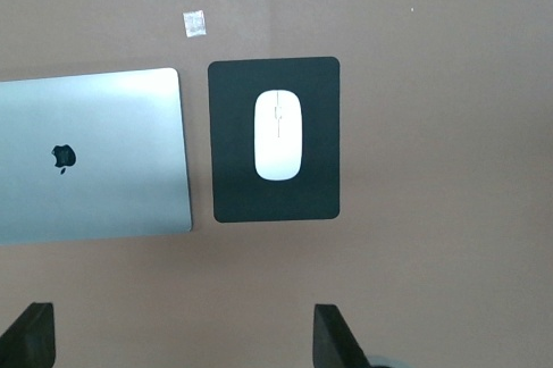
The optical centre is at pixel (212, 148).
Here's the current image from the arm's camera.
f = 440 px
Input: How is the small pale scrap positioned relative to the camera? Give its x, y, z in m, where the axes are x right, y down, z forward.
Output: -0.022, -0.151, 0.538
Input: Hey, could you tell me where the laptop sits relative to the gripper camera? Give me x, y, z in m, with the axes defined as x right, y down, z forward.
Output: -0.191, 0.012, 0.557
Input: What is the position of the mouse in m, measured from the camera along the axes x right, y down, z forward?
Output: 0.082, -0.045, 0.549
